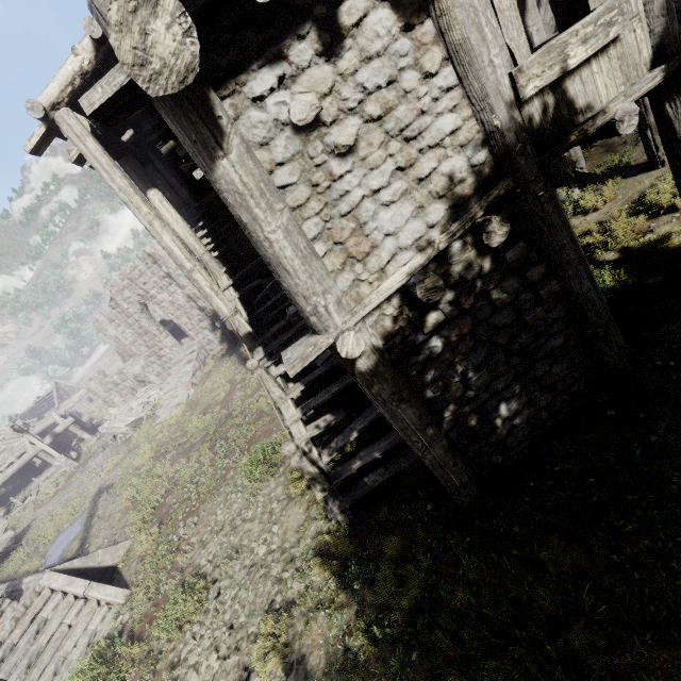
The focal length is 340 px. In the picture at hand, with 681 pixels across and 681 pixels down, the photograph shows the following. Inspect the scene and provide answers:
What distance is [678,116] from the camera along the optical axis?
13.4ft

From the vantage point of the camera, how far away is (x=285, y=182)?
3363 millimetres

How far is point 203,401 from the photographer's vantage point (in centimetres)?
1908

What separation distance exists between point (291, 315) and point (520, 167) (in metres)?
3.41

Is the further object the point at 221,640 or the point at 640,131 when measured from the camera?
the point at 640,131

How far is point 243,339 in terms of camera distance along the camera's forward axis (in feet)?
28.9

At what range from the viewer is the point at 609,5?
11.5 ft

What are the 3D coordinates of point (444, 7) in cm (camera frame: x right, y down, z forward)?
(95, -305, 312)

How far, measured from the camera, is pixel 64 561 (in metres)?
12.2

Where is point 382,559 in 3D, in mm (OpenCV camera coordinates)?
(657, 3419, 5324)

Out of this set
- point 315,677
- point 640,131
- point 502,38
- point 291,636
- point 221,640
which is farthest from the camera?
point 640,131

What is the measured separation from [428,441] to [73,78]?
9.19m

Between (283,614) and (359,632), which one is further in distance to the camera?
(283,614)

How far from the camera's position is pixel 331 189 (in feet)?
11.3

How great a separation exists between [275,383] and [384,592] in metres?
4.48

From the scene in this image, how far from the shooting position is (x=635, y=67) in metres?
3.85

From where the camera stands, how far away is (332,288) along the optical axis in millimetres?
3639

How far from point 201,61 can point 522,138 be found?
10.5ft

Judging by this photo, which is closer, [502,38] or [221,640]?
[502,38]

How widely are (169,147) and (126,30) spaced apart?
12.8 meters

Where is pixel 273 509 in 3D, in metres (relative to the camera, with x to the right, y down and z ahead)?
(-1.59, 4.03, 8.14)

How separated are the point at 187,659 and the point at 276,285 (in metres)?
15.7

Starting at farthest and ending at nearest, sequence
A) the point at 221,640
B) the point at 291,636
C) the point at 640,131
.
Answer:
the point at 640,131
the point at 221,640
the point at 291,636
